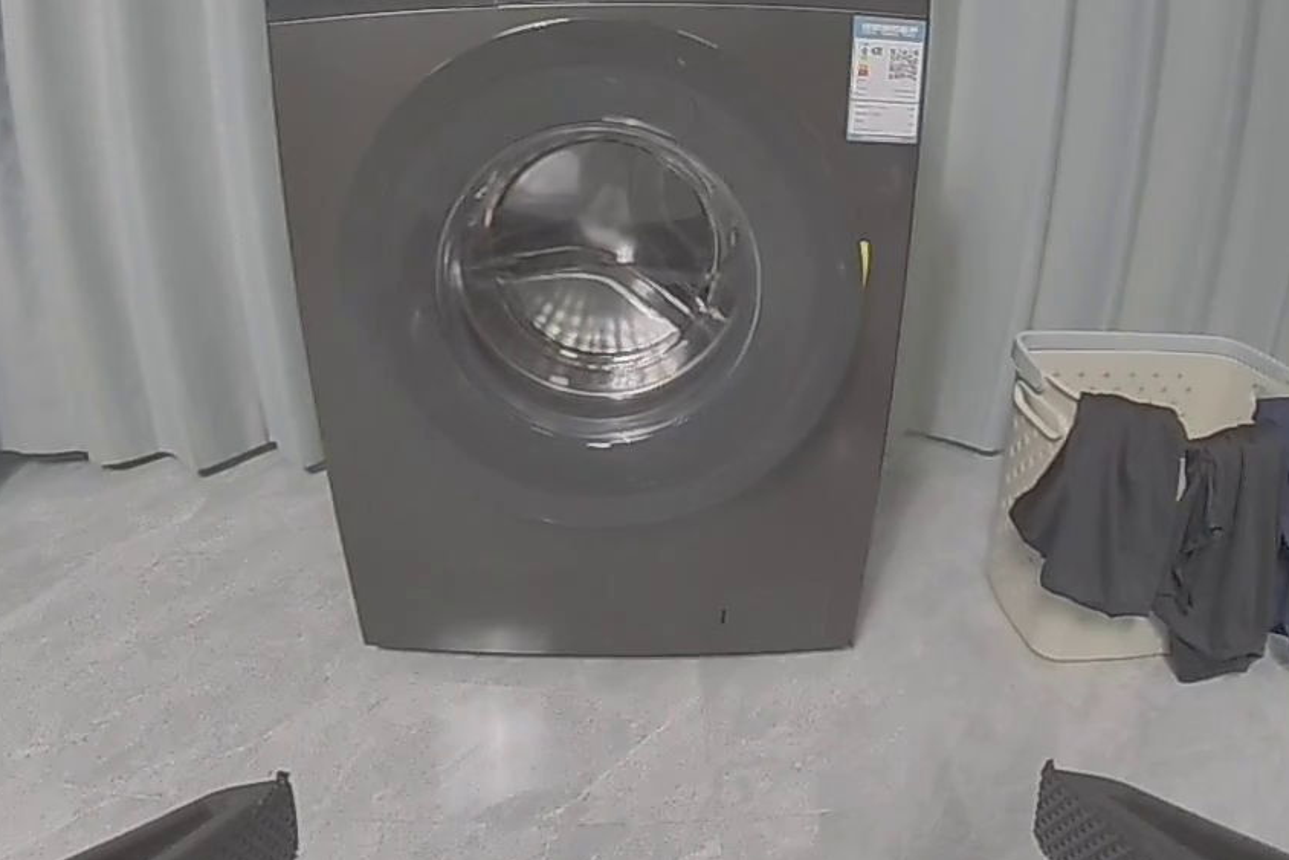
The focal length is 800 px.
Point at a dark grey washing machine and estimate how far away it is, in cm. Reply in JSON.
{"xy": [594, 118], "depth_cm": 64.5}
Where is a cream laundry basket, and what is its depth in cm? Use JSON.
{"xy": [1205, 379], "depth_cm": 96.9}
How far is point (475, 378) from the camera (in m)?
0.744
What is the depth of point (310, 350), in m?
0.748
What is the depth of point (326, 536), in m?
1.144
